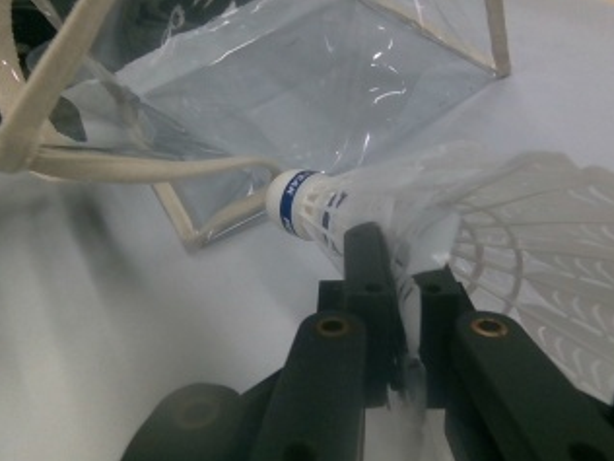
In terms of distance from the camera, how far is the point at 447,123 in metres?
0.271

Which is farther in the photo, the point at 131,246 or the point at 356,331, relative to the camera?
the point at 131,246

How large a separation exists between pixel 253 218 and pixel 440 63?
0.597ft

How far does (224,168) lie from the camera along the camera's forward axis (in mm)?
208

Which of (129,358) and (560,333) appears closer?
(560,333)

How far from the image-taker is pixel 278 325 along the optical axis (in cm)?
21.7

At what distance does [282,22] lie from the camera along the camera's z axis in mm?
404

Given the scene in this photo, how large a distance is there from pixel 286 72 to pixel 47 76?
24.1 centimetres

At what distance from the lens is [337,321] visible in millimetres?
72

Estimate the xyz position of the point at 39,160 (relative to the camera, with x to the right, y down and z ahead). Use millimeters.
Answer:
(-87, -23, 146)

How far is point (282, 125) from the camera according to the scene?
312mm

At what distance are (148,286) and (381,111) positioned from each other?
7.43 inches

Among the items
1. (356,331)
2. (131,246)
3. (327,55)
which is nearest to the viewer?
(356,331)

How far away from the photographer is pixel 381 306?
0.078m

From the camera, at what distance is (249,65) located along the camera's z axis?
14.73 inches

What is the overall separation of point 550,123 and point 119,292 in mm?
279

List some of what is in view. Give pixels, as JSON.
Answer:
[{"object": "clear plastic bag", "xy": [306, 86]}, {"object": "white shuttlecock", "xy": [478, 226]}]

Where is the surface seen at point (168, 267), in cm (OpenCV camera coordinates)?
(-8.2, 2.2, 26.0)
